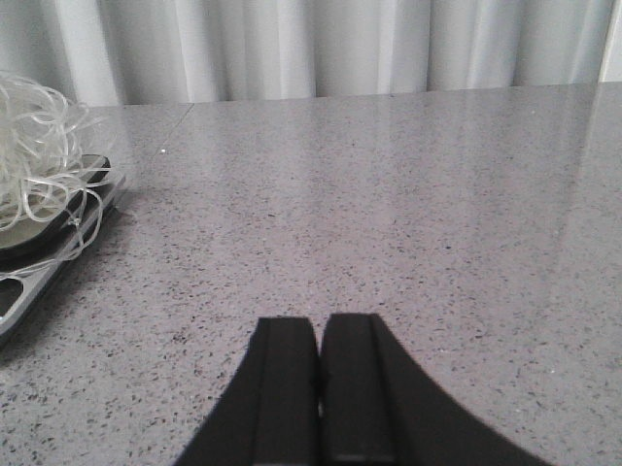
farther from camera: pixel (378, 329) than pixel (179, 51)? Format: JSON
=> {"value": false}
how far between pixel (171, 82) and pixel (444, 82)
Measure in cm. Format: JSON
=> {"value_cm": 38.8}
Quick one: how much further out is pixel (305, 292) than pixel (111, 403)? Measure in cm. Format: JSON
=> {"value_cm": 6.2}
In this image, is pixel (444, 82) over 100cm away from the camera? Format: JSON
=> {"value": false}
What's the distance from my viewpoint to pixel (171, 82)? Measure in cm. Format: JSON
=> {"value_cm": 67.2}
What's the z-distance of pixel (162, 67) from the camera? Measure in cm. Format: JSON
=> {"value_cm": 66.5}
Can you estimate how far pixel (111, 403) is from pixel (305, 292)? Measure in cm. Format: JSON
=> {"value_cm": 10.8}
Determine the distance from pixel (378, 329) to pixel (179, 51). Measure in cm. Format: JSON
=> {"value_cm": 63.4}
